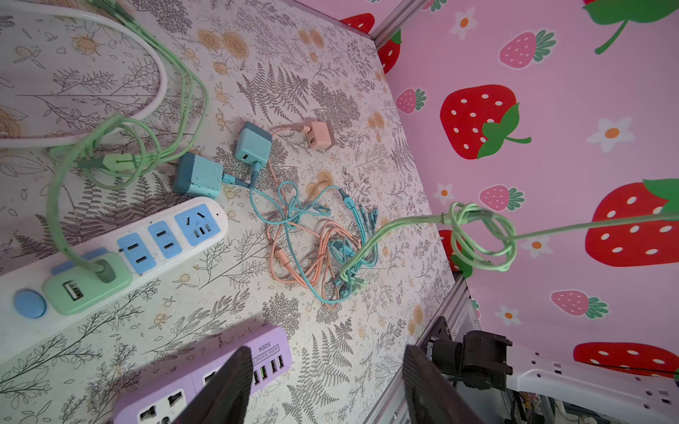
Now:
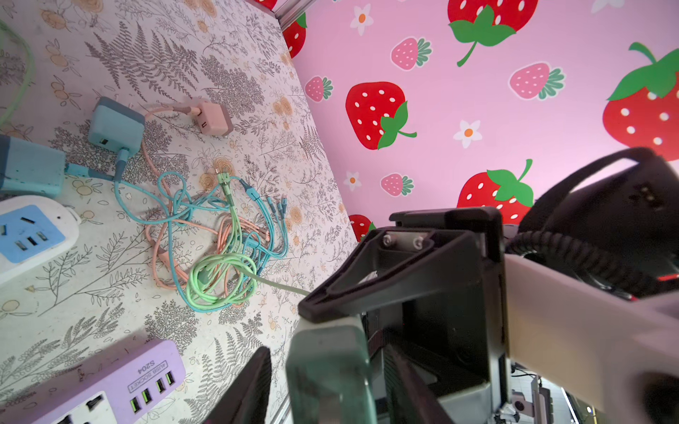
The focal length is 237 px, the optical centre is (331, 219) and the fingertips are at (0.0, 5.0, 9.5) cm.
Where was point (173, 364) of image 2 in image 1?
[283, 349]
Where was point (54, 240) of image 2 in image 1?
[214, 231]
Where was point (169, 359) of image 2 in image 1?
[280, 344]
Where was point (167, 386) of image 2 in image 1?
[278, 368]
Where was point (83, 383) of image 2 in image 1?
[222, 349]
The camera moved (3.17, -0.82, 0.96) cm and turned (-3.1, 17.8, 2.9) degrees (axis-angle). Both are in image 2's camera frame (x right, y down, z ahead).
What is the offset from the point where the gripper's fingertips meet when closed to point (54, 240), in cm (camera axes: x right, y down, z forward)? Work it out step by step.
Same point in image 1: (214, 231)
Lens distortion: small
Corrected for the turn = (214, 231) rotated by (3.1, -17.8, -2.9) degrees = (103, 229)
Parallax in x = 103 - 54 = 49 px
Pixels from centre = 103 - 331 = -228 px
Depth = (focal length · move right - pixels from centre · move ahead) / parallax = (237 · 3.17 - (-228) · 0.96) / 49 = (751.29 - (-218.88)) / 49 = 970.17 / 49 = 19.8 cm
Right of the camera ≈ -23.1 cm
Down from the camera ≈ 1.5 cm
Offset = (right, down, depth) - fingertips = (-23.1, 1.5, 19.8) - (0.0, 5.0, 9.5) = (-23.1, -3.5, 10.3) cm
Between the fingers? no
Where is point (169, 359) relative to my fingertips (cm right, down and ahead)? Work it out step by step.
Same point in image 1: (280, 344)
Lens distortion: small
Corrected for the turn = (280, 344) rotated by (3.1, -17.8, -2.9) degrees = (205, 346)
Parallax in x = 205 - 169 = 36 px
Pixels from centre = 205 - 331 = -126 px
Depth = (focal length · move right - pixels from centre · move ahead) / parallax = (237 · 3.17 - (-126) · 0.96) / 36 = (751.29 - (-120.96)) / 36 = 872.25 / 36 = 24.2 cm
Right of the camera ≈ -16.5 cm
Down from the camera ≈ 13.3 cm
Offset = (right, down, depth) - fingertips = (-16.5, 13.3, 24.2) - (0.0, 5.0, 9.5) = (-16.5, 8.3, 14.7) cm
Between the fingers? no
